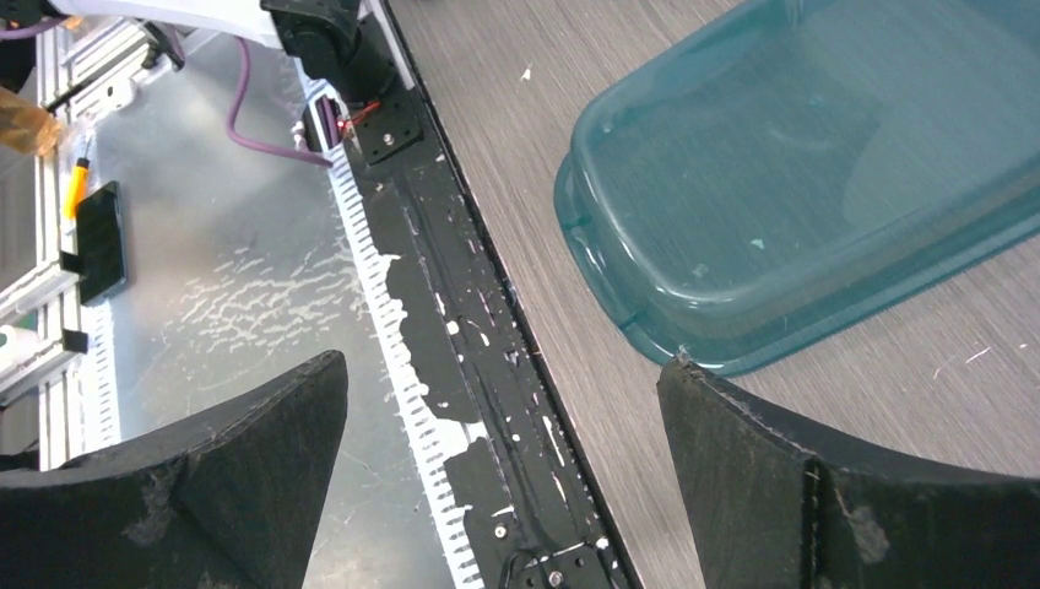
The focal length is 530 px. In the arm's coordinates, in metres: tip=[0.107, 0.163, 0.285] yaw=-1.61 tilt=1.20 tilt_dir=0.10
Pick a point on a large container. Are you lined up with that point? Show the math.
Large container: at (800, 171)
Going straight down, the gripper lands at: (629, 429)
Error right in the image: about 0.127 m
Error up in the image: about 0.149 m
Image right, in the arm's axes = (cos(yaw), sin(yaw)) = (cos(-1.61), sin(-1.61)) = (-0.039, -0.999)
Image up, in the arm's axes = (-sin(yaw), cos(yaw)) = (0.999, -0.039)
Move = error right * image right + error up * image up = 0.127 * (-0.039, -0.999) + 0.149 * (0.999, -0.039) = (0.144, -0.133) m
New position = tip + move = (0.107, 0.163) + (0.144, -0.133) = (0.251, 0.030) m
Length of the move = sqrt(0.144^2 + (-0.133)^2) = 0.196 m
Lined up (within 0.02 m)? 0.196 >= 0.02, so no
